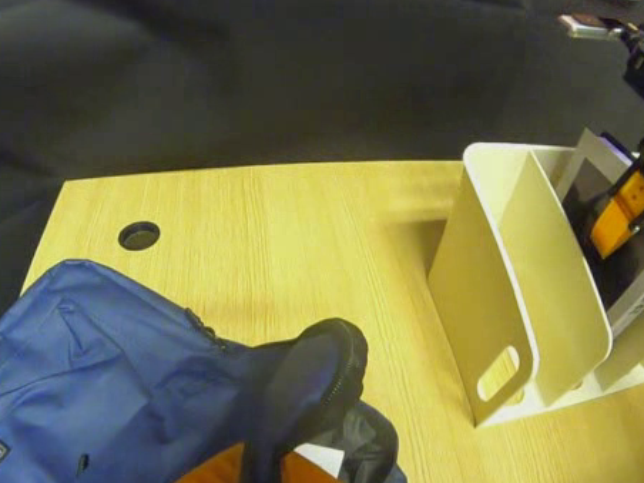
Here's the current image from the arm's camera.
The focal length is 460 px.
### Tell me whether the spot at x=556, y=406 is closer to the camera than the spot at x=7, y=278. Answer in JSON.
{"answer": true}

### Distance from camera: which is greater, the spot at x=157, y=100 or the spot at x=626, y=302? Answer in JSON.
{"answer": "spot at x=157, y=100"}

### Give an estimate of the distance between the spot at x=157, y=100 and the spot at x=416, y=287. Measure in millimetres. Answer in JSON.
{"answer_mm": 424}

### Is the spot at x=108, y=106 more distant from the camera than 900 mm? Answer in JSON.
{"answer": false}

### Looking at this photo, is the spot at x=554, y=328 farther from the camera than the spot at x=416, y=287? Answer in JSON.
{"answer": false}

